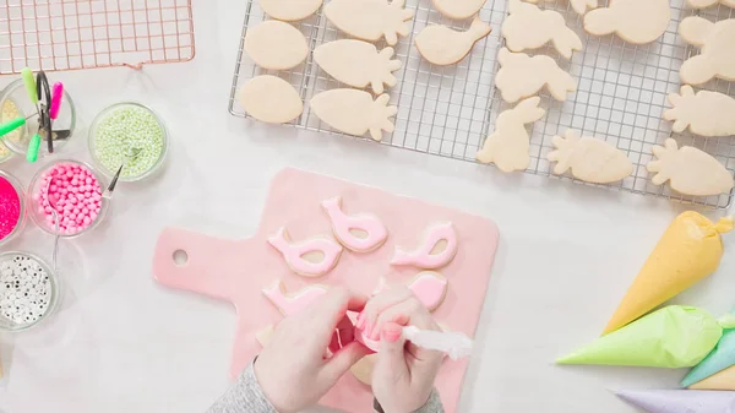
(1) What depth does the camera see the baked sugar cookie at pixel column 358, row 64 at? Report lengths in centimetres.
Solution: ~113.0 centimetres.
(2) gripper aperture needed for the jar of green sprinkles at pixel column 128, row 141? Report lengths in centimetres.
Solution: ~8.4 centimetres.
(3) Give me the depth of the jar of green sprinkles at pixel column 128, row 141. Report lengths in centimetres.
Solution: ~114.0 centimetres.
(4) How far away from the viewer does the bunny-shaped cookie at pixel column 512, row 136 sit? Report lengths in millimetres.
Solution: ~1125 millimetres.
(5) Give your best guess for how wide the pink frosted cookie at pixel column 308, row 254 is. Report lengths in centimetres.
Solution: ~4.2 centimetres.
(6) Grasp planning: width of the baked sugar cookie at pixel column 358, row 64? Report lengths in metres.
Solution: ~0.048 metres.
